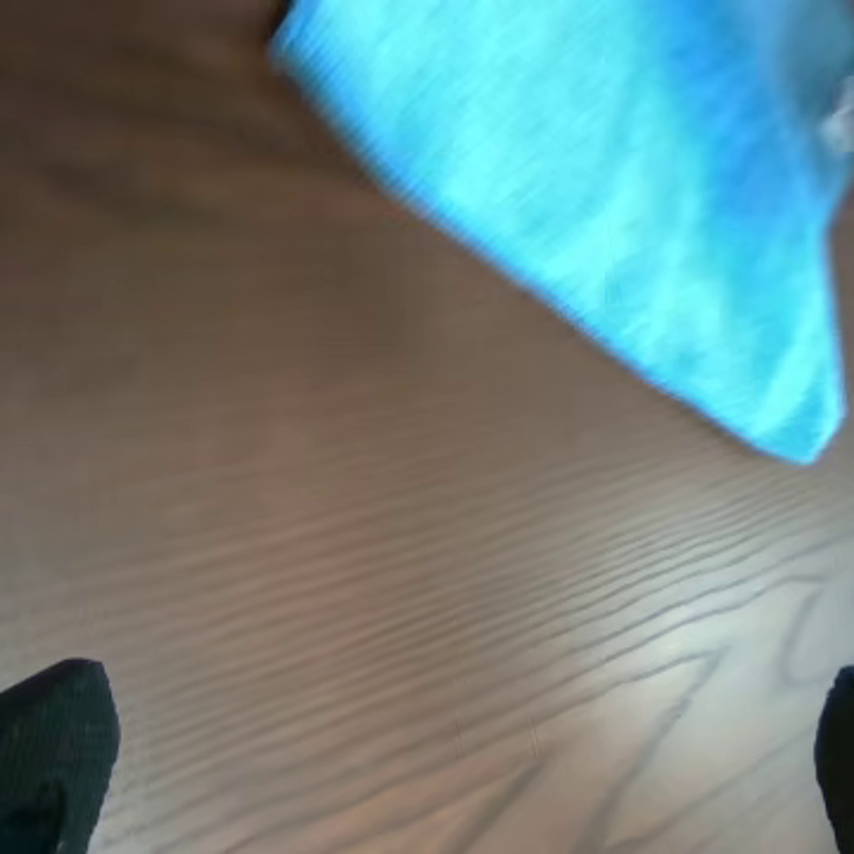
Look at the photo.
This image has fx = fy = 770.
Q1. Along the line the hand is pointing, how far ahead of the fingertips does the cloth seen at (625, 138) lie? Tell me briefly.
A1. The gripper's remaining advance to be level with the cloth seen at (625, 138) is 217 mm.

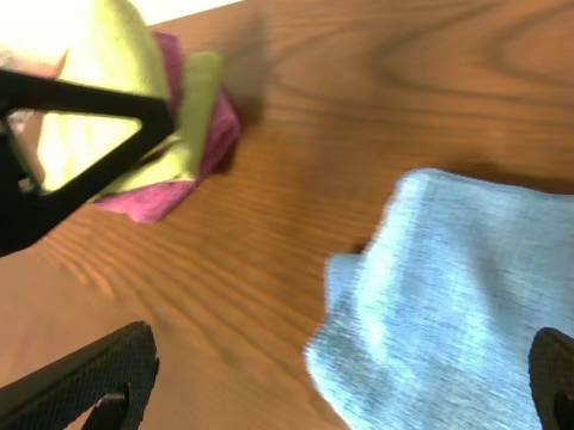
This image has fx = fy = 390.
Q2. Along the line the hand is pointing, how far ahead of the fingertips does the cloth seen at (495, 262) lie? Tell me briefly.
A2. The gripper's remaining advance to be level with the cloth seen at (495, 262) is 76 mm.

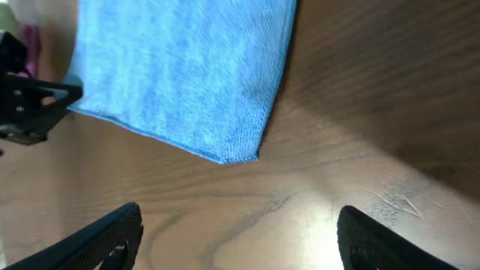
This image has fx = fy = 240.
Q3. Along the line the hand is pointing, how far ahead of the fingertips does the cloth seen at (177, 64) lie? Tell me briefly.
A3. The gripper's remaining advance to be level with the cloth seen at (177, 64) is 144 mm.

